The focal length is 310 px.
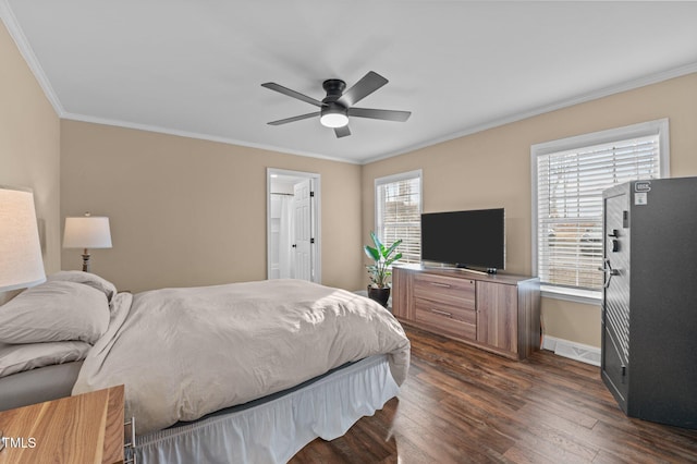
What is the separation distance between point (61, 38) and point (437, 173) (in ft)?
12.8

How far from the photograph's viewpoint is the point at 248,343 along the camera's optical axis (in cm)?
157

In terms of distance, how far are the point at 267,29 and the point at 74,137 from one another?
284 cm

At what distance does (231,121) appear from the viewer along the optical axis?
11.6ft

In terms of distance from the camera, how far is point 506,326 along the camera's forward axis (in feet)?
9.82

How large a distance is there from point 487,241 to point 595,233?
0.96 m

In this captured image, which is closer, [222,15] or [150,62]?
[222,15]

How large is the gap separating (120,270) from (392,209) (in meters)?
3.79

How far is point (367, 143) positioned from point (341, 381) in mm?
3370

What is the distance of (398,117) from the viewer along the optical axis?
2.55 meters

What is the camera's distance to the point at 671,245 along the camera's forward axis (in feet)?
6.38

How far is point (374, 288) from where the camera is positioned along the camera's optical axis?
4.82m

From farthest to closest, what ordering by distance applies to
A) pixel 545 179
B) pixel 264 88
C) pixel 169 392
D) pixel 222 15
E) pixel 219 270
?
pixel 219 270
pixel 545 179
pixel 264 88
pixel 222 15
pixel 169 392

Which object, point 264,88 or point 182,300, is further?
point 264,88

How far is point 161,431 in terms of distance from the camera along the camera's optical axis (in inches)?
51.8

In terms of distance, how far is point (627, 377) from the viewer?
2057 millimetres

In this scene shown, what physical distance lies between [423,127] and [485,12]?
201 cm

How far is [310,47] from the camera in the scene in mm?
2117

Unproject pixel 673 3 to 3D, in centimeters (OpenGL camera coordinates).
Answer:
(185, 130, -175)

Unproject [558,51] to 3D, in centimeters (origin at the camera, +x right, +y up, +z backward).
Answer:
(151, 129, -220)

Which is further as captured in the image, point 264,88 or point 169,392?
point 264,88

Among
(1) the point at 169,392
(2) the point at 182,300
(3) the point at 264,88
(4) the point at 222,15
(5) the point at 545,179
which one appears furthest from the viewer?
(5) the point at 545,179

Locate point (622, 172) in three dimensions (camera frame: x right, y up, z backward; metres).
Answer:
(2.47, 0.54, -2.77)
